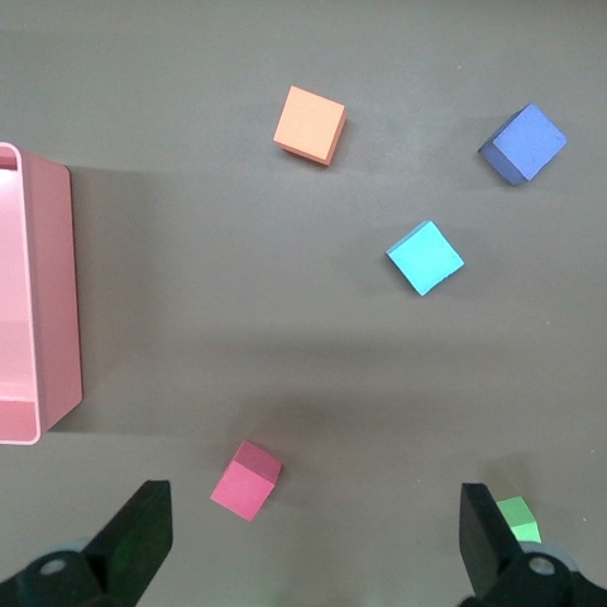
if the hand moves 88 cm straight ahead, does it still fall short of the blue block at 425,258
Nope

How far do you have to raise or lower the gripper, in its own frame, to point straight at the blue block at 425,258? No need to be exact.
8 cm up

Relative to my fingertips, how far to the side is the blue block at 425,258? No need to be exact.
9 cm to the right

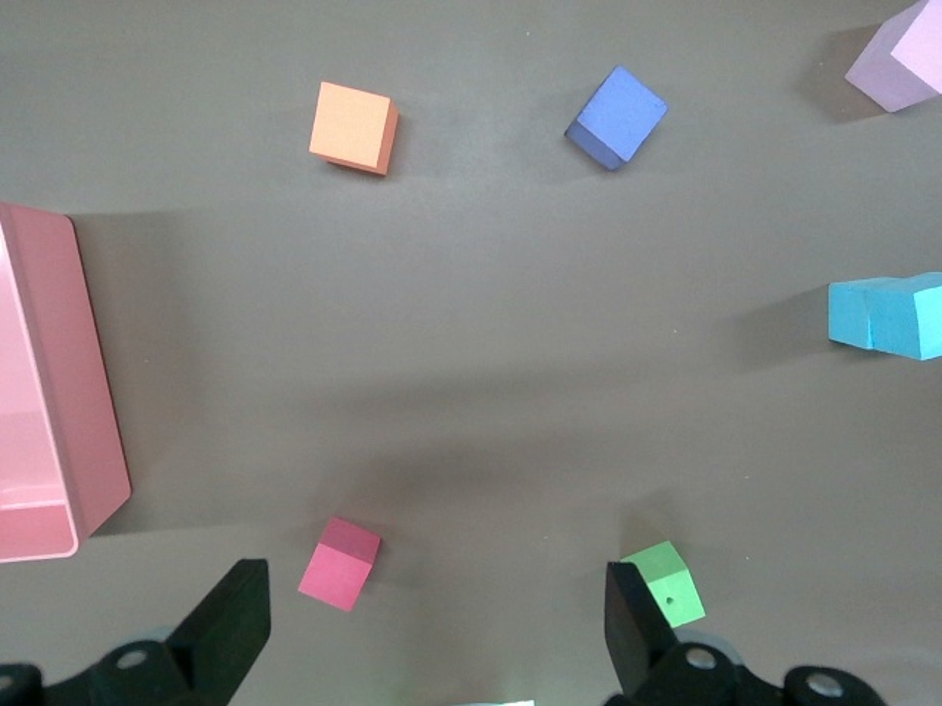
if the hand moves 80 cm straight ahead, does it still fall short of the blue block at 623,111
Nope

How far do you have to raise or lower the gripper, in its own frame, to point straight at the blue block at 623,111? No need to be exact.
25 cm up

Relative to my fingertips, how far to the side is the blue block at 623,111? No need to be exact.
14 cm to the right

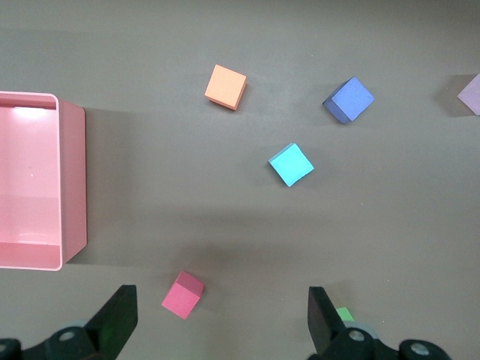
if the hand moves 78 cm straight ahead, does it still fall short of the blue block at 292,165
Nope

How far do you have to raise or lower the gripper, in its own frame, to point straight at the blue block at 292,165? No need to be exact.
6 cm up

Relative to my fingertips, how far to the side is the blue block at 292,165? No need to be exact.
10 cm to the right

